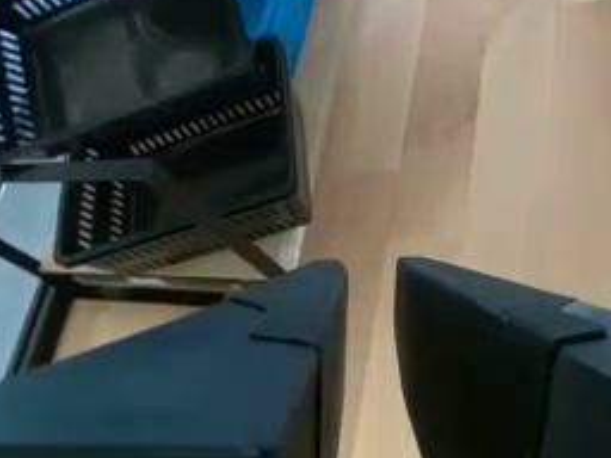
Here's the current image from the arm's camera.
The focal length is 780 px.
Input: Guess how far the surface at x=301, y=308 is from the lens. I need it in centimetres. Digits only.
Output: 8.5
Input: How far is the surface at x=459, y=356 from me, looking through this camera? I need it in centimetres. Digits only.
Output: 8.1
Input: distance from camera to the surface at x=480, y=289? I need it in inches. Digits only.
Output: 3.4
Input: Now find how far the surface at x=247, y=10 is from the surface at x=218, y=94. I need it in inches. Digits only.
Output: 6.2
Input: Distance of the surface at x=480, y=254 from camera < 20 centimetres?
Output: No
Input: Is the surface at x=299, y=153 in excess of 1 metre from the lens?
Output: No
